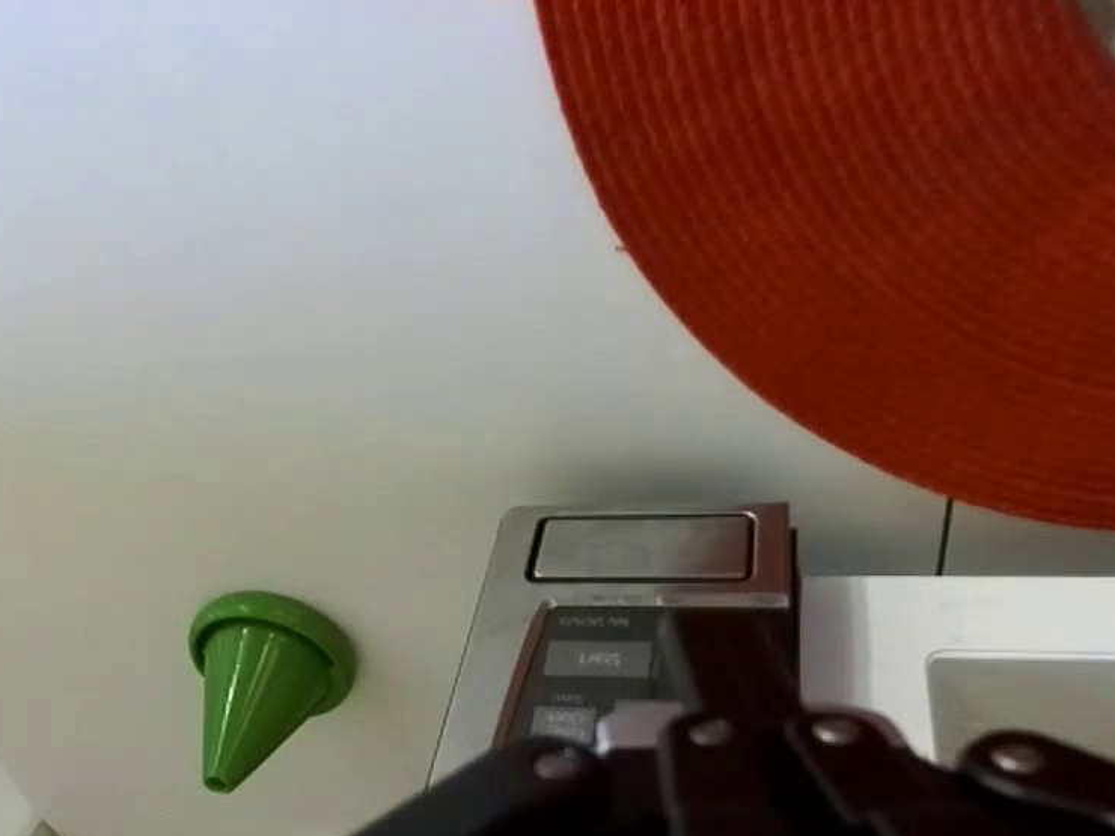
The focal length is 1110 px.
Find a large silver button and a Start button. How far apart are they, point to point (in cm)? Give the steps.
Large silver button: pixel (642, 547), depth ≈ 32.2 cm
Start button: pixel (598, 657), depth ≈ 29.5 cm
Offset across the image ≈ 3.3 cm
Depth offset = 32.2 − 29.5 = 2.7 cm
Straight-line distance = √(offset across the image² + depth offset²) = √(3.3² + 2.7²) = 4.3 cm
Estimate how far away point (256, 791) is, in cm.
54.4
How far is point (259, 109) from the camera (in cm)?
29.6
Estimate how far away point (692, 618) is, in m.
0.164
